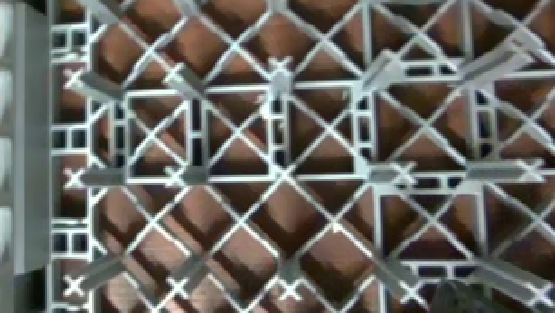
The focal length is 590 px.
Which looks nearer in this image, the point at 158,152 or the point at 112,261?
the point at 112,261

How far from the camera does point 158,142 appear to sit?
36.0 cm

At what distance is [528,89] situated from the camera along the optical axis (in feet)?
1.213

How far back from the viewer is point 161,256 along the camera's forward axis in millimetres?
374

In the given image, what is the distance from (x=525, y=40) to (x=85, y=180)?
26.0cm

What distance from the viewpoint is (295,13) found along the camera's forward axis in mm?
377

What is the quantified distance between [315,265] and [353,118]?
9.1 cm

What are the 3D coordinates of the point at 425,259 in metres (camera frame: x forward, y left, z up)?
(0.367, -0.082, -0.058)

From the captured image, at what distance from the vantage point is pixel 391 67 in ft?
0.961

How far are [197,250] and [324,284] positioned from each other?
0.259ft

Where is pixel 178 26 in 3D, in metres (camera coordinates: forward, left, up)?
(0.369, 0.064, 0.084)

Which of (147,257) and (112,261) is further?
(147,257)

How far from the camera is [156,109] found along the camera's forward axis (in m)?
0.372

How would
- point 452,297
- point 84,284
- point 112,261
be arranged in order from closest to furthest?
point 452,297, point 84,284, point 112,261

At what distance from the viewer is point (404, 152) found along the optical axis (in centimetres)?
37.0

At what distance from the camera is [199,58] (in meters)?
0.377

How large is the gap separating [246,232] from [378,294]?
0.273ft

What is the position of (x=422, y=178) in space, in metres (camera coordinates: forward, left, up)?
(0.364, -0.080, -0.012)

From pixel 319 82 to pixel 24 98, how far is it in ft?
0.593

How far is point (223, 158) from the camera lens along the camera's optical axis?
0.371 m

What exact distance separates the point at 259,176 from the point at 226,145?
27mm

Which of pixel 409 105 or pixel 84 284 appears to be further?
pixel 409 105

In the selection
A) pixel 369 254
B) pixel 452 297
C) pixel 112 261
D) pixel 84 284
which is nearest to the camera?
pixel 452 297
